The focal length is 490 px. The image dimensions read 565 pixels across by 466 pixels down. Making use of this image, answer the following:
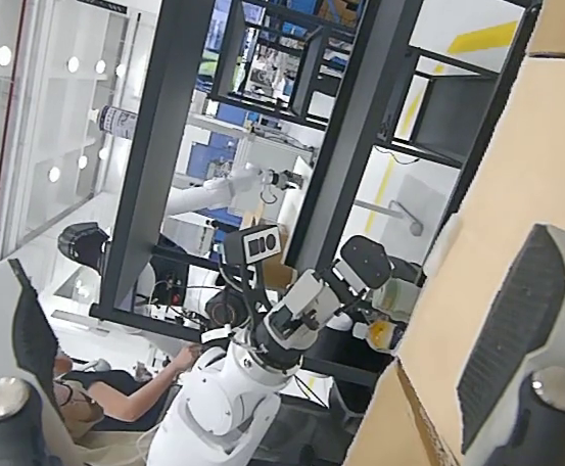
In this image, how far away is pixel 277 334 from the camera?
1.627 feet

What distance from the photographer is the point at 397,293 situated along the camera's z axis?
20.38 inches

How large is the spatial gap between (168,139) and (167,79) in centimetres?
13.2

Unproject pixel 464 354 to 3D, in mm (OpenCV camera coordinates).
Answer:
(101, 70, 284)

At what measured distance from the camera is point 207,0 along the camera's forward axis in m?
0.840

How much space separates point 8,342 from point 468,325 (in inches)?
9.92

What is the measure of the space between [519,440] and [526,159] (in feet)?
0.759

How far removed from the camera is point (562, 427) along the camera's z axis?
0.068 m

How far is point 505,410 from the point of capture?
73mm

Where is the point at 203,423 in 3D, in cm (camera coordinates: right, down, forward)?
(-9.0, 21.2, 56.2)

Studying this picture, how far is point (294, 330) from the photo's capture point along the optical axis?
49.3cm

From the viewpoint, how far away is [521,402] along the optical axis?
0.233ft

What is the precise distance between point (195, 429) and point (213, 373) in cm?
6.5

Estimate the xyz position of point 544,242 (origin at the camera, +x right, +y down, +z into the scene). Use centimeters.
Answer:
(4.9, 0.2, 9.2)

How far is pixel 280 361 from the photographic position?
0.513 meters

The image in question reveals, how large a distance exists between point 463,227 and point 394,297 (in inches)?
8.26

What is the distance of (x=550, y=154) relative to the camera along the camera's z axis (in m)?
0.244
